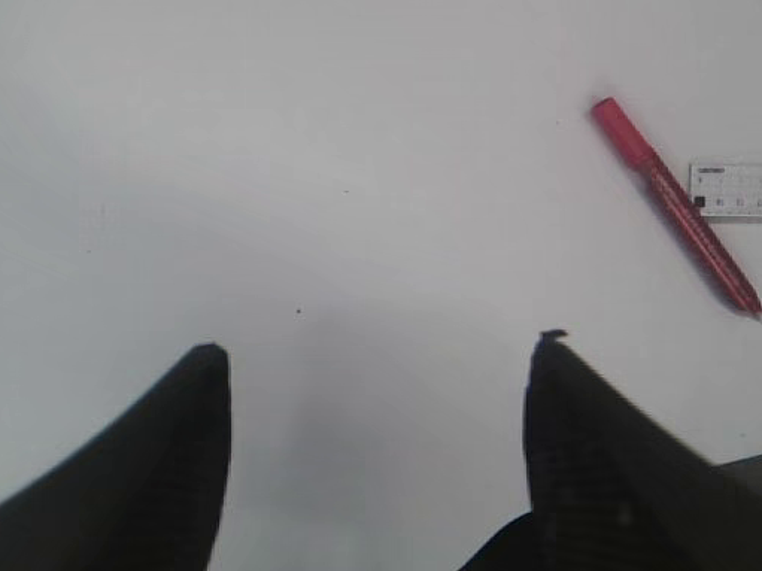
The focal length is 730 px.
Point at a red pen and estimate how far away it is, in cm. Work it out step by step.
Location: (641, 158)
Edges: (601, 101), (756, 318)
Size in pixels = √((756 − 601)² + (318 − 101)²) = 267 px
Actual size ≈ 13.2 cm
Distance from the camera = focal length × actual size ÷ size in pixels = 730 × 13.2 ÷ 267 = 36.1 cm
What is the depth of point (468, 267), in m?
0.340
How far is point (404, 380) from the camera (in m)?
0.335
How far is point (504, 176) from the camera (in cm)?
34.2
